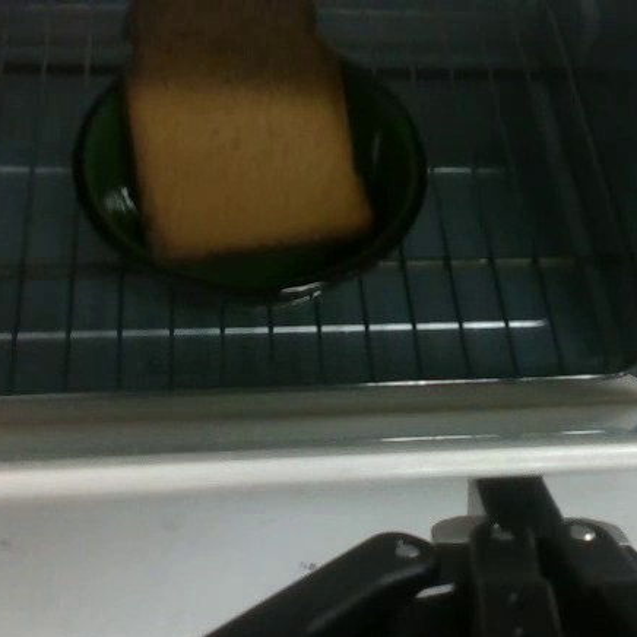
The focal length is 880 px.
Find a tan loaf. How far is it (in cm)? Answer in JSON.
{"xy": [234, 88], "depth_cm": 40.2}
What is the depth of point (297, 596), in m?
0.122
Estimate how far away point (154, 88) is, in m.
0.397
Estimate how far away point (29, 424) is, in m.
0.383
